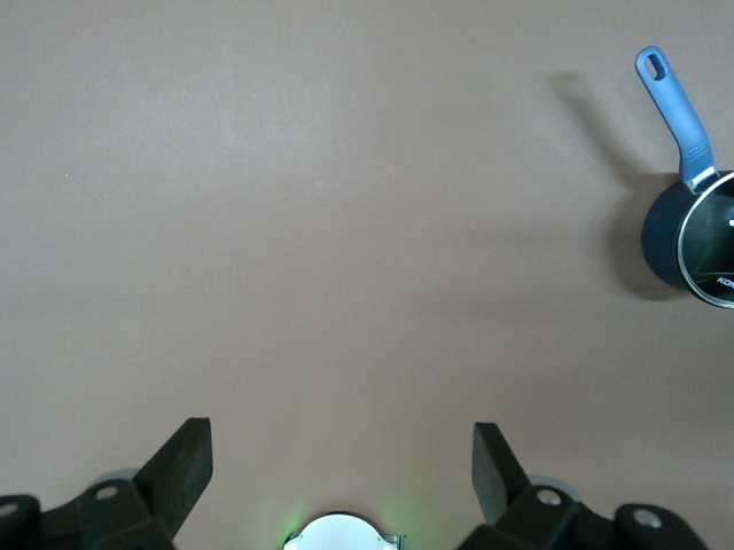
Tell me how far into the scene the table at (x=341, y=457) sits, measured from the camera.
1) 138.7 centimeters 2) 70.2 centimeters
2
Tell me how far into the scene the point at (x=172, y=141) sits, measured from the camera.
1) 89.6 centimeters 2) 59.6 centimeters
2
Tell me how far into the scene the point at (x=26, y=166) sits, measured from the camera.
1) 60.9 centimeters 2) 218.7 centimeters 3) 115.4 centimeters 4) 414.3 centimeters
1
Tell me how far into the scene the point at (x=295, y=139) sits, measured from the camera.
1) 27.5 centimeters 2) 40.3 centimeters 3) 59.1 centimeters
3
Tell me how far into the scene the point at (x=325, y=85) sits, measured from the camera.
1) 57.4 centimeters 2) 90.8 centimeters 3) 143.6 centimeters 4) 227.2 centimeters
1
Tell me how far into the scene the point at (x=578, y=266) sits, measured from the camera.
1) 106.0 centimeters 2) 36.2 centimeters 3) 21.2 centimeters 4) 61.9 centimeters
4
